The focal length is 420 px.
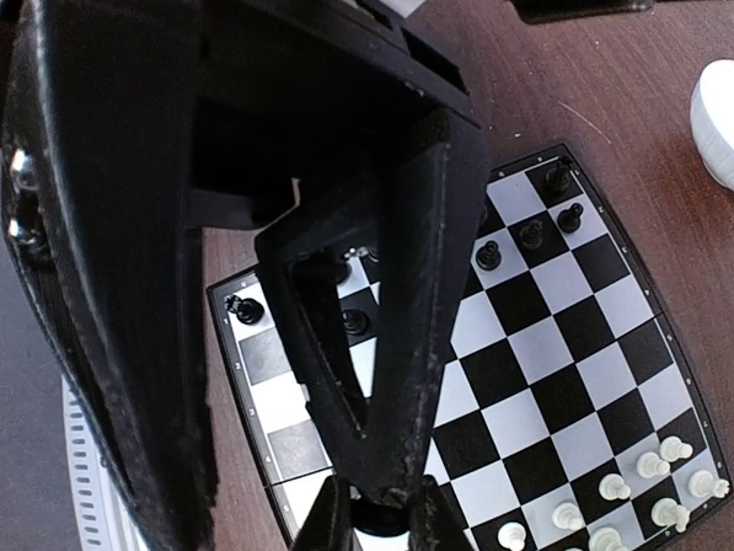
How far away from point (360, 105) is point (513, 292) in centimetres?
19.8

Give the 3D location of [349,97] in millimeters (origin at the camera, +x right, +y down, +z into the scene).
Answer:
(-3, -31, 68)

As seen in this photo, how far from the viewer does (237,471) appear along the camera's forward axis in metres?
0.25

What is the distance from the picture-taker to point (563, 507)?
193 millimetres

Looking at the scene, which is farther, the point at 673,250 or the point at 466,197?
the point at 673,250

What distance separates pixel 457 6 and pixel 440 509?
0.42 m

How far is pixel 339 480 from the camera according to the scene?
8.7 cm

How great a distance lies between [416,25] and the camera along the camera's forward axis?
348 mm

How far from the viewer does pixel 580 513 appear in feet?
0.64

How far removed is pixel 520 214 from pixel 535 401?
4.64 inches

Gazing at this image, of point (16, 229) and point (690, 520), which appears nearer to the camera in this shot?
point (16, 229)

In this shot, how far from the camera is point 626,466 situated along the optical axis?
197 mm

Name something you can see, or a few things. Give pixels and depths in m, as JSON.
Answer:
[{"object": "black chessman", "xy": [381, 515], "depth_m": 0.081}]

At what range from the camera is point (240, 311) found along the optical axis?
0.849 feet

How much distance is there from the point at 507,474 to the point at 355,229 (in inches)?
7.44

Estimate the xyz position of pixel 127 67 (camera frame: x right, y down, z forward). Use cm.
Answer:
(-2.4, -2.0, 3.3)

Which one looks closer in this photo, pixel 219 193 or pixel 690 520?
pixel 219 193

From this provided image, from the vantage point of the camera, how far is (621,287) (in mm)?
230
